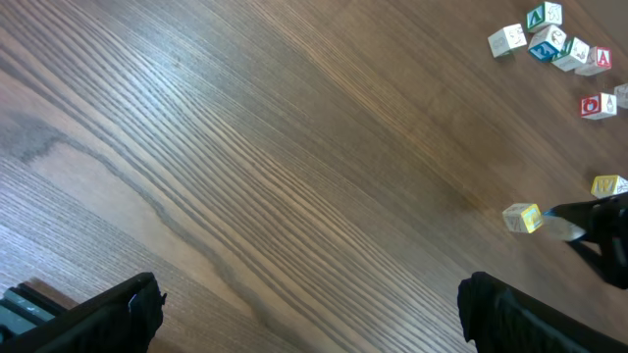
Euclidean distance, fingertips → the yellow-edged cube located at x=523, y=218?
402 millimetres.

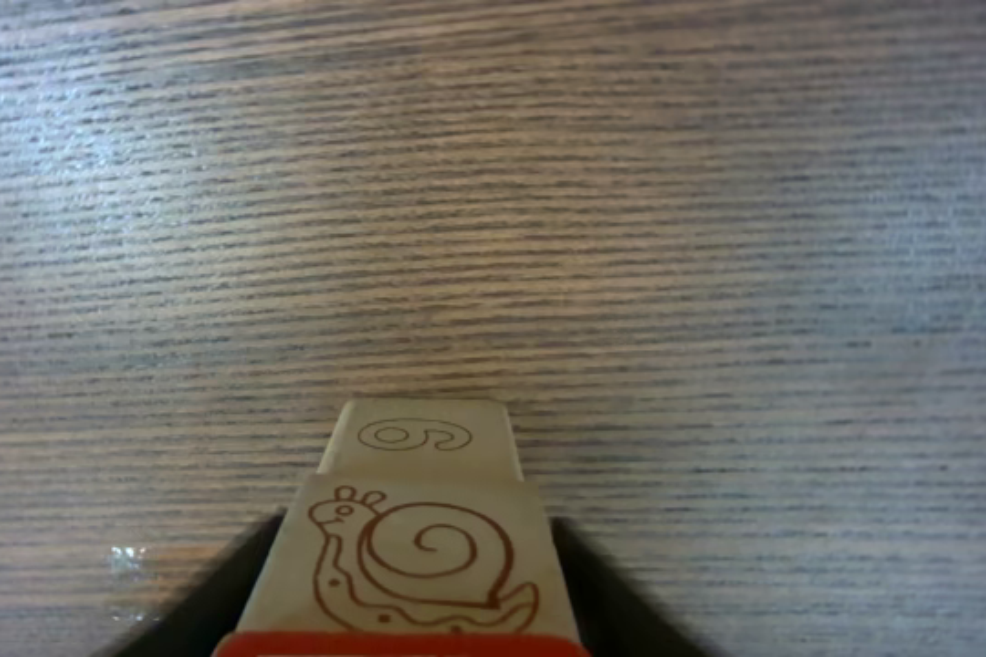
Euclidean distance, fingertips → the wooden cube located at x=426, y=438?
18 millimetres.

